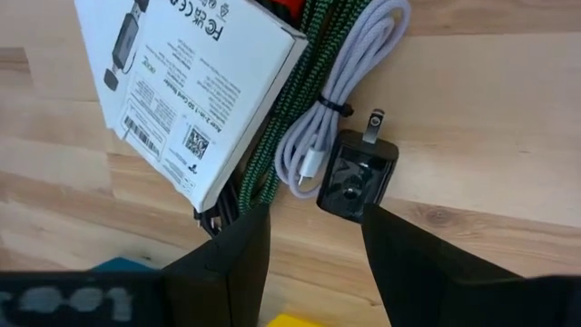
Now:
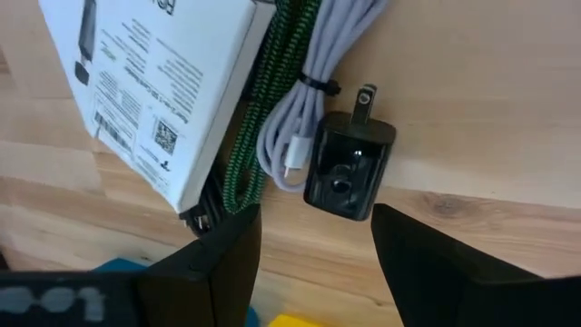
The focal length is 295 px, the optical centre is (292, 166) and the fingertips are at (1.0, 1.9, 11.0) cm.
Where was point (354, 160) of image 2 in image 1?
[365, 171]
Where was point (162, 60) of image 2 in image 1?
[202, 76]
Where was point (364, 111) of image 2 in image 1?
[374, 131]
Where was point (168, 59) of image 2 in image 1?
[208, 76]
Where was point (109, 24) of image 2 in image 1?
[153, 42]
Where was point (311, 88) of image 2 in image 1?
[329, 109]
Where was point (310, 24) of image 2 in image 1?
[330, 55]
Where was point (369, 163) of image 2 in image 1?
[377, 175]
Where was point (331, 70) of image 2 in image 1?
[347, 95]
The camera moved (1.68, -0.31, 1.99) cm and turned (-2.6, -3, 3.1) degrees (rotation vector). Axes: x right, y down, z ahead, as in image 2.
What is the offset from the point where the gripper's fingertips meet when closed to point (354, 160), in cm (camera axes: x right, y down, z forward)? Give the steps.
Match in image 1: (365, 171)
Lens distortion: small
Corrected for the turn = (365, 171) rotated by (2.6, 3, -3.1) degrees = (381, 153)
Disparity in x = 381 - 354 = 27 px
Pixels from centre = 381 - 292 = 89 px
Depth = (focal length * move right - pixels from centre * move ahead) / disparity = (295 * 1.68 - 89 * 1.99) / 27 = (495.6 - 177.11) / 27 = 318.49 / 27 = 11.8 cm
Right of the camera = (x - centre x) * depth / focal length = (354 - 292) * 11.8 / 295 = 2.5 cm
Down from the camera = (y - centre y) * depth / focal length = (160 - 166) * 11.8 / 295 = -0.2 cm
Offset = (right, down, depth) - fingertips = (2.5, -0.2, 11.8) - (1.0, 1.9, 11.0) = (1.5, -2.1, 0.8) cm
Between the fingers? no
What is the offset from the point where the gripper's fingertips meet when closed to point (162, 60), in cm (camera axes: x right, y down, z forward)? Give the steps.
Match in image 1: (202, 76)
Lens distortion: small
Corrected for the turn = (202, 76) rotated by (2.6, 3, -3.1) degrees = (212, 67)
Disparity in x = 212 - 162 = 50 px
Pixels from centre = 212 - 292 = -80 px
Depth = (focal length * move right - pixels from centre * move ahead) / disparity = (295 * 1.68 - (-80) * 1.99) / 50 = (495.6 - (-159.2)) / 50 = 654.8 / 50 = 13.1 cm
Right of the camera = (x - centre x) * depth / focal length = (162 - 292) * 13.1 / 295 = -5.8 cm
Down from the camera = (y - centre y) * depth / focal length = (60 - 166) * 13.1 / 295 = -4.7 cm
Offset = (right, down, depth) - fingertips = (-5.8, -4.7, 13.1) - (1.0, 1.9, 11.0) = (-6.8, -6.6, 2.1) cm
Between the fingers? no
